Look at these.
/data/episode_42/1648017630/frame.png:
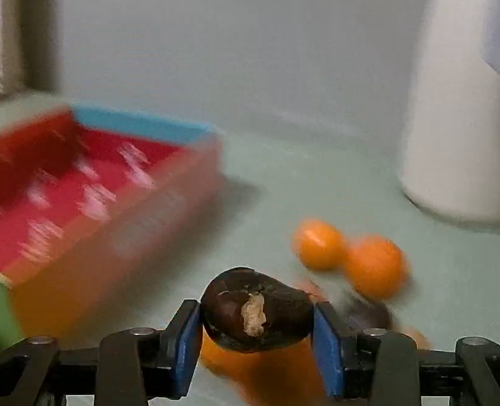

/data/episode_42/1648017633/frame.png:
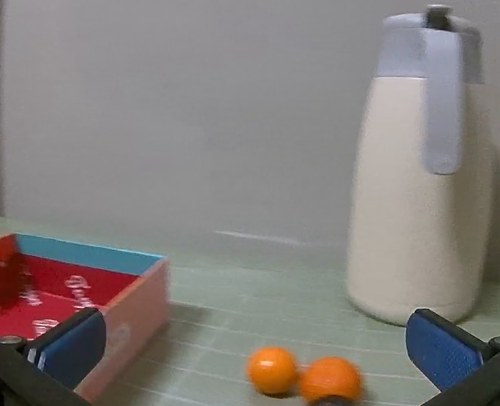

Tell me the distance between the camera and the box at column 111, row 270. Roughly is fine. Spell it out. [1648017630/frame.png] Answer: twenty-six centimetres
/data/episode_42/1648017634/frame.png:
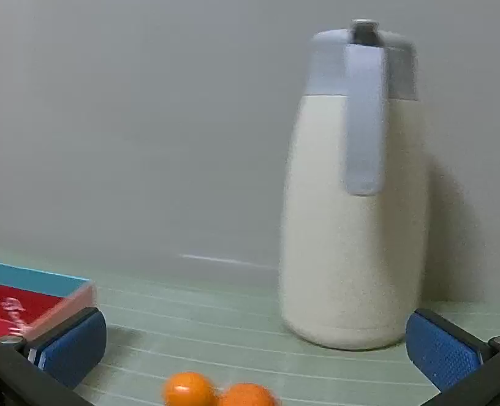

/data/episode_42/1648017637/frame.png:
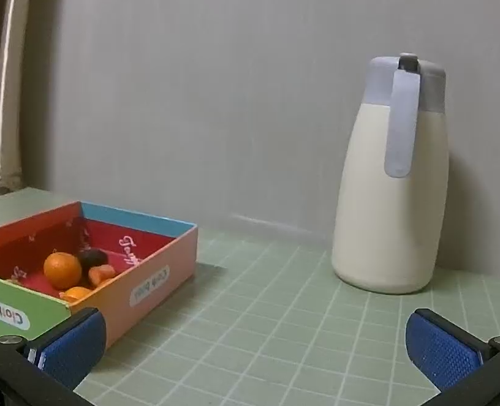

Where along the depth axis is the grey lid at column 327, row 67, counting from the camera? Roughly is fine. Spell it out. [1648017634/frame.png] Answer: thirty-six centimetres
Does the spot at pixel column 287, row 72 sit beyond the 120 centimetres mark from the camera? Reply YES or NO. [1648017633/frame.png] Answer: NO
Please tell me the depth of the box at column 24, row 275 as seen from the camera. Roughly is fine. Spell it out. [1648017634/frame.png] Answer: thirty-seven centimetres
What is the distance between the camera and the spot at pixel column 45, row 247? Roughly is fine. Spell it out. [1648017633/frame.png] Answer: forty centimetres
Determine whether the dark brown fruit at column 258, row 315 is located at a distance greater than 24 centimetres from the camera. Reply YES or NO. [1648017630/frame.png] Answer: NO
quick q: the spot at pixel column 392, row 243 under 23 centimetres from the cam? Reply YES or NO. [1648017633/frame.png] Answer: NO
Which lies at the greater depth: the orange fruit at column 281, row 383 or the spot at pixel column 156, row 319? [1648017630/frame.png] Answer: the spot at pixel column 156, row 319
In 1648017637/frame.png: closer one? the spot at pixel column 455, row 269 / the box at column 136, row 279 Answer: the box at column 136, row 279
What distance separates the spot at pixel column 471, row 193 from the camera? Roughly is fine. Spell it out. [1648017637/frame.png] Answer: sixty centimetres
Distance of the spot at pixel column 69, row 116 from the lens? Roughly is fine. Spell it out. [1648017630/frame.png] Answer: forty-two centimetres
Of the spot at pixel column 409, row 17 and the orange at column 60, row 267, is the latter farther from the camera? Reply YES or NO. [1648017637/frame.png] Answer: NO
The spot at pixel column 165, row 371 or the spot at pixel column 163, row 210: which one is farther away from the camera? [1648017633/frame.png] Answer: the spot at pixel column 163, row 210
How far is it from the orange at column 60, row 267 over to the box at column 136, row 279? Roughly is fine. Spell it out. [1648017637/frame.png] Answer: ten centimetres
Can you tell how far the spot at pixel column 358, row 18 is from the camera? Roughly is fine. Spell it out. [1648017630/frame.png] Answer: forty-nine centimetres
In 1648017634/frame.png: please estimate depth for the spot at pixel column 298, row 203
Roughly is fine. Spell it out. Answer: thirty-eight centimetres
